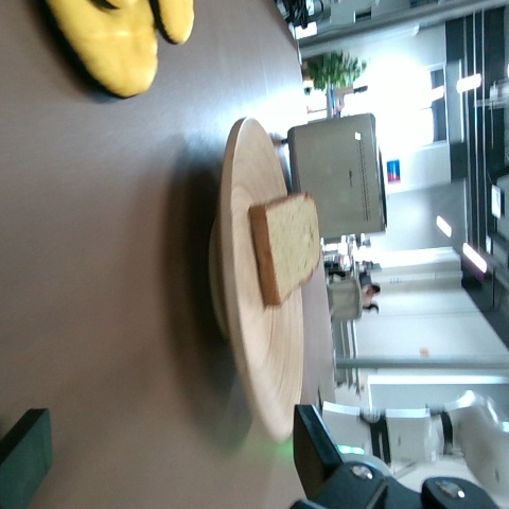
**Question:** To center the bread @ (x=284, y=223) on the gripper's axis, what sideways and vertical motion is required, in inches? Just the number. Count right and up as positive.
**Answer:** 3.5, 3.0

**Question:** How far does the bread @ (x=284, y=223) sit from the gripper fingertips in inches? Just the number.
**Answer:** 9.9

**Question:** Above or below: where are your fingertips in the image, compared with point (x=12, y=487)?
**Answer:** above

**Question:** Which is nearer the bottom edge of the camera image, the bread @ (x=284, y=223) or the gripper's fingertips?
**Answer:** the gripper's fingertips

